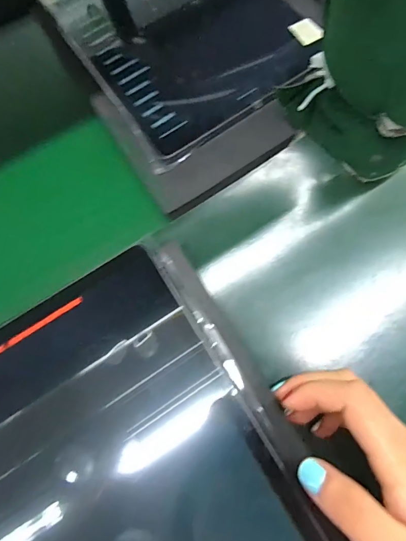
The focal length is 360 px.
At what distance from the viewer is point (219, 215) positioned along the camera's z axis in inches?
10.66

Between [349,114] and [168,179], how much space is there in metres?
0.130

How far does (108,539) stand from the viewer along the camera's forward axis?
0.222m

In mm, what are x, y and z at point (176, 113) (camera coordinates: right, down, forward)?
(-20, -121, 271)

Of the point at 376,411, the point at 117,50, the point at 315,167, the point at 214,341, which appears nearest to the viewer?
the point at 376,411

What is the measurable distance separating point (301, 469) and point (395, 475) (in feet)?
0.139

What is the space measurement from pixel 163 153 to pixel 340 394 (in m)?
0.194

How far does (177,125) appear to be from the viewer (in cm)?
26.9

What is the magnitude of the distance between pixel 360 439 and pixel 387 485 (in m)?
0.020

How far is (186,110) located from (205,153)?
3.7 cm

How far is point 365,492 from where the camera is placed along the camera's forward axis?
0.168 meters

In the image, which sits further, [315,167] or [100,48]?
[100,48]

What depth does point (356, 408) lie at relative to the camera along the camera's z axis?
0.180 metres

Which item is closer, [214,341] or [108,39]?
[214,341]

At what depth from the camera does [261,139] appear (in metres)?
0.266

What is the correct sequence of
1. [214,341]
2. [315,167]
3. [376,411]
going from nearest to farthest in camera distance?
[376,411], [214,341], [315,167]

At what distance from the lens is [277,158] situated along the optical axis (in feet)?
0.870

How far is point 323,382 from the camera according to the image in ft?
0.634

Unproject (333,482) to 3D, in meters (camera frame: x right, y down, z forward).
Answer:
(0.061, 0.097, 0.173)

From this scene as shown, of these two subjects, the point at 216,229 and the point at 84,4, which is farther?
the point at 84,4

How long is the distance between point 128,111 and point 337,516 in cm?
28.4

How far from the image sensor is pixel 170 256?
0.240 metres

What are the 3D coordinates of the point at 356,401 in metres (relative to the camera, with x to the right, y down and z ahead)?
(0.077, 0.064, 0.181)
